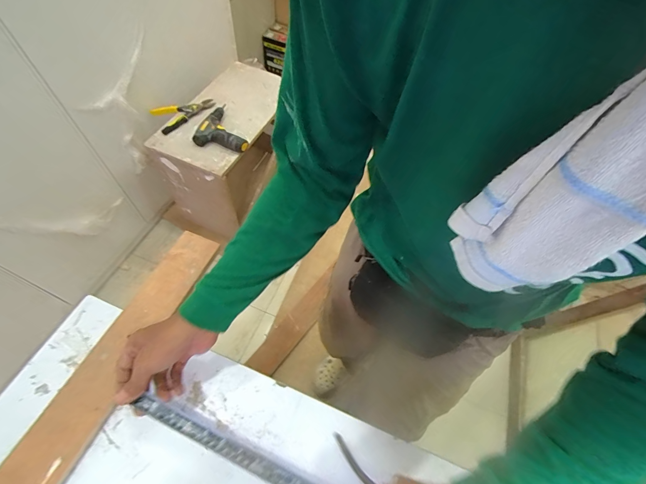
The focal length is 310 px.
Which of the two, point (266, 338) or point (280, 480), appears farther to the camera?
point (266, 338)

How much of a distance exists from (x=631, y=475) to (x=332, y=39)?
43.6 cm

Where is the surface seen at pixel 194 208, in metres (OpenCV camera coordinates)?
(-0.553, -0.145, 1.359)

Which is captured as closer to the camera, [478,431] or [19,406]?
[19,406]

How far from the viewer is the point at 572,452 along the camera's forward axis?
28.3 centimetres

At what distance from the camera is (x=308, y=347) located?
1.278 meters

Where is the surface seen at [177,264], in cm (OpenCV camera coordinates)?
(-26.2, 4.0, 56.6)

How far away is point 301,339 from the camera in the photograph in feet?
4.226

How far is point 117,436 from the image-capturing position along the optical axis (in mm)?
448

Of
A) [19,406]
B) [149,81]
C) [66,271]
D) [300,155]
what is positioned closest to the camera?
[300,155]

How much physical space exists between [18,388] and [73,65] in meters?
0.797

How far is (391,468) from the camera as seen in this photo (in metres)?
0.457

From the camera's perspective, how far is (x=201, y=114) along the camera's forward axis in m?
1.211

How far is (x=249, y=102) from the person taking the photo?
4.306 ft

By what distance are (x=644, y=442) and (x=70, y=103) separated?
1.296 metres

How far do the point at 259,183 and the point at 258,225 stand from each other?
1.084 metres

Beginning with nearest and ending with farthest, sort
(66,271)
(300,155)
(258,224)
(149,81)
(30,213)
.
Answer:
(300,155), (258,224), (30,213), (66,271), (149,81)

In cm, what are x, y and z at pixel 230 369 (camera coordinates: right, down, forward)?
(-14.9, 20.5, 50.4)

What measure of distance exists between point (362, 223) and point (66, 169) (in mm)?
983

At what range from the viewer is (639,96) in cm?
13.8

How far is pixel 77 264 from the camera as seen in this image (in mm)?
1125

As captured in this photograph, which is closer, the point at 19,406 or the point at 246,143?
the point at 19,406

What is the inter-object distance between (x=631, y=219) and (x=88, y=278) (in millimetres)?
1482
